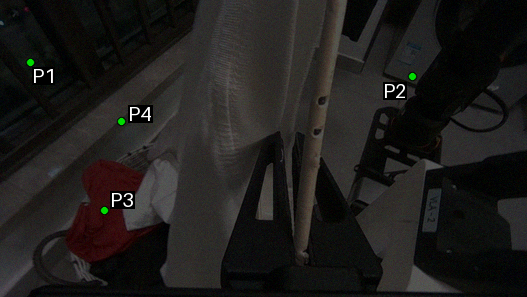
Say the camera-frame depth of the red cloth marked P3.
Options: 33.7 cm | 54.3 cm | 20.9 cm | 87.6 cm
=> 54.3 cm
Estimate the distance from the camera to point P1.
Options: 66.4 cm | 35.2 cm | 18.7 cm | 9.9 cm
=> 66.4 cm
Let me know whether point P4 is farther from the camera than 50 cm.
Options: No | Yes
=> Yes
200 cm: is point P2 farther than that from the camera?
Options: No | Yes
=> No
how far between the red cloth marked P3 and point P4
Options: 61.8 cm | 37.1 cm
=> 37.1 cm
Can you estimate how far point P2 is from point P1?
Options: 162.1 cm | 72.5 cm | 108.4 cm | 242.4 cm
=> 162.1 cm
